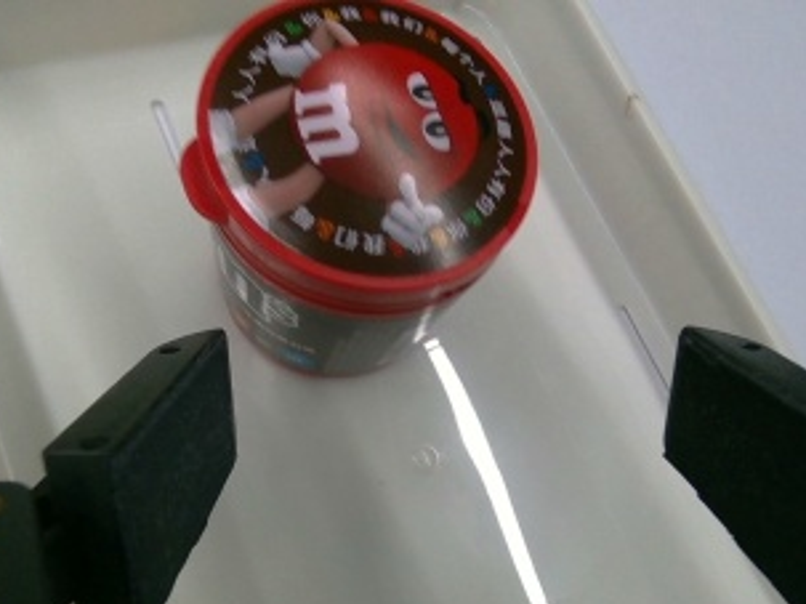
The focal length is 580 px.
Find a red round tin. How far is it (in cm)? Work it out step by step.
Position in the image: (360, 163)
Edge pixels: (219, 50), (465, 286)
Apparent size = sqrt((465 - 219)^2 + (286 - 50)^2) = 341 px
True size ≈ 6.3 cm
Distance from the camera = focal length * true size / apparent size = 580 * 6.3 / 341 = 10.7 cm
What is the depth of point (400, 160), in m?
0.10
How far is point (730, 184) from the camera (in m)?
0.24
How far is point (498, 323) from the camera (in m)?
0.19
